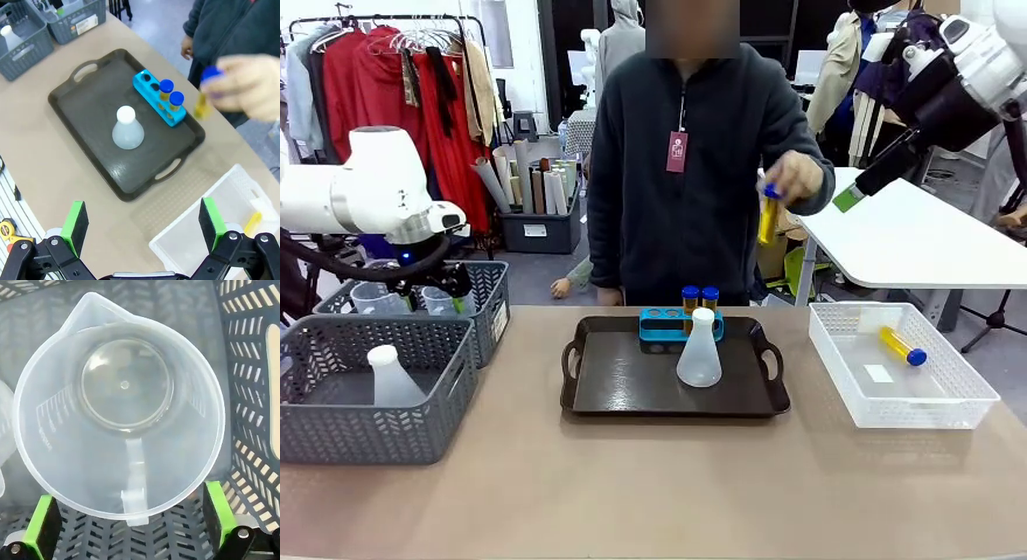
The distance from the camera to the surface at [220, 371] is 8.7 inches.
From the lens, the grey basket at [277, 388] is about 5.9 inches away.
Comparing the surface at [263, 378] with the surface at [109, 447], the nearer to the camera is the surface at [263, 378].
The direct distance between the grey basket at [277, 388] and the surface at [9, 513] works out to 10.5 inches.
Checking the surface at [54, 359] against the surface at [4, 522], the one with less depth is the surface at [54, 359].
